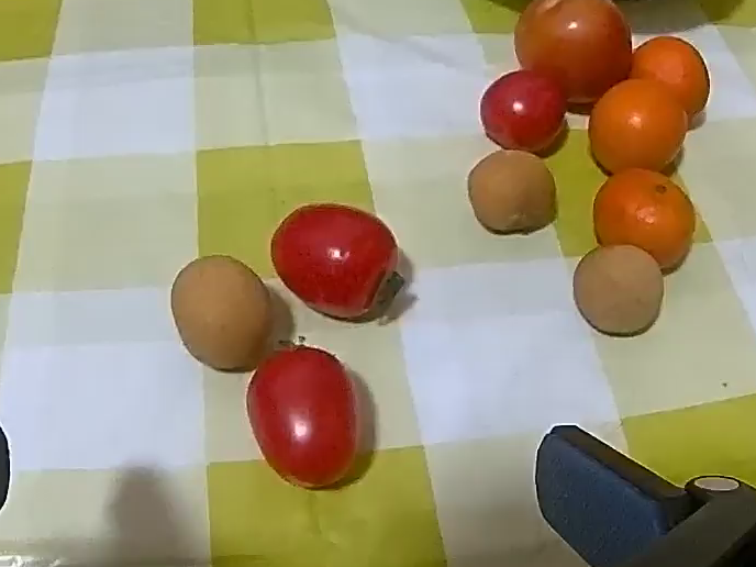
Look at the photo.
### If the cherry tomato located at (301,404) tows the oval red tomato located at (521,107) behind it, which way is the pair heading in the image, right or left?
left

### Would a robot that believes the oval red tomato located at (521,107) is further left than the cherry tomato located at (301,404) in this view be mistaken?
yes

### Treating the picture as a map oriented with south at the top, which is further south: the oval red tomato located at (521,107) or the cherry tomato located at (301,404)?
the oval red tomato

